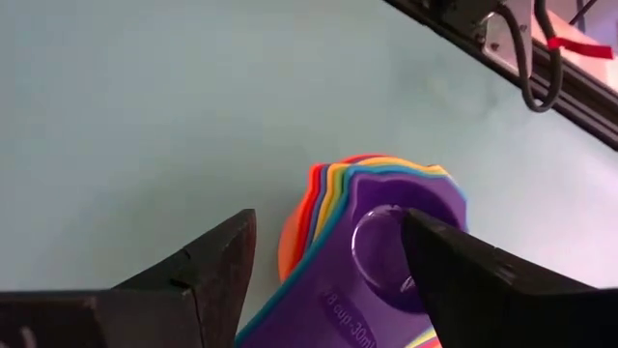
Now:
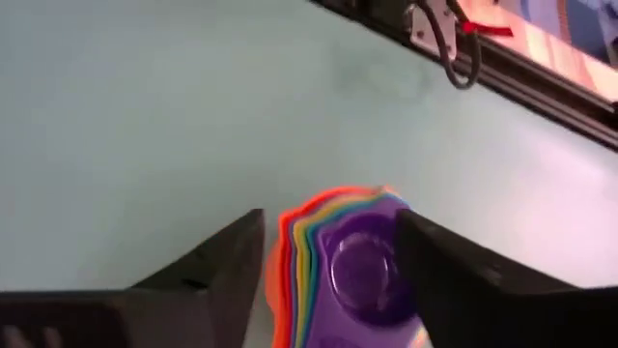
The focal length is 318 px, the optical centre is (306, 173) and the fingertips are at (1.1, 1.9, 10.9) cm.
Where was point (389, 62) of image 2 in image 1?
[457, 73]
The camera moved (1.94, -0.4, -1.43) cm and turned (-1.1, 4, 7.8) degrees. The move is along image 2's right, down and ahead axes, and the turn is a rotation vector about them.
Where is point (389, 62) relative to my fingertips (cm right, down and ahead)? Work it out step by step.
In image 1: (457, 73)
Lens distortion: small
Corrected for the turn = (457, 73) rotated by (1.1, -4, -7.8) degrees = (417, 52)
Parallax in x = 417 - 389 = 28 px
Pixels from centre = 417 - 306 = 111 px
Depth = (focal length × move right - pixels from centre × move ahead) / parallax = (318 × 1.94 - 111 × (-1.43)) / 28 = (616.92 - (-158.73)) / 28 = 775.65 / 28 = 27.7 cm
Right of the camera = (x - centre x) × depth / focal length = (389 - 306) × 27.7 / 318 = 7.2 cm
Down from the camera = (y - centre y) × depth / focal length = (62 - 173) × 27.7 / 318 = -9.7 cm
From the fingertips = (right, down, depth) - fingertips = (7.2, -9.7, 27.7) - (1.1, 1.9, 10.9) = (6.1, -11.6, 16.8) cm
Between the fingers? no
